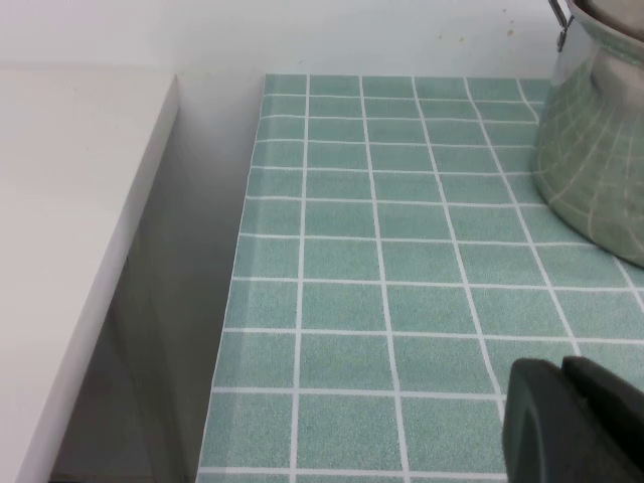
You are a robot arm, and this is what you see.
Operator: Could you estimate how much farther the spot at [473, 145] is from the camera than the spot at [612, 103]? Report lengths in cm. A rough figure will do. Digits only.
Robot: 14
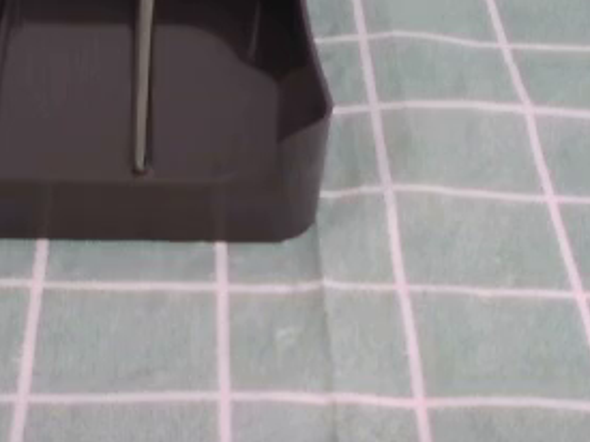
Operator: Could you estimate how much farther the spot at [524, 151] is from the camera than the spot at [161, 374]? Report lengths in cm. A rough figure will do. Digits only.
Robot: 8
